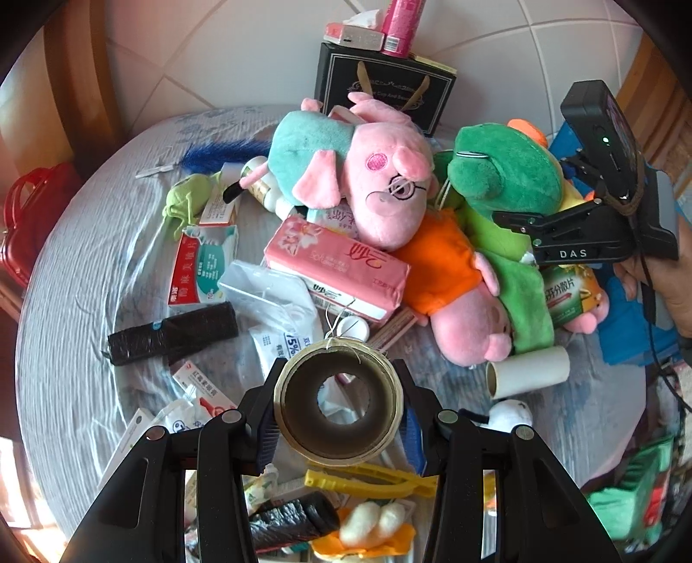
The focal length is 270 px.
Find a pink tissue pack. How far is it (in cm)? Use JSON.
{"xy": [344, 272], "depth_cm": 21.0}
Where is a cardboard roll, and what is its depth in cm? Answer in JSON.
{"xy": [328, 442], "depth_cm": 8.8}
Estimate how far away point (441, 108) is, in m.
0.469
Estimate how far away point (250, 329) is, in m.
0.259
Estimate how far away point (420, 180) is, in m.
0.198
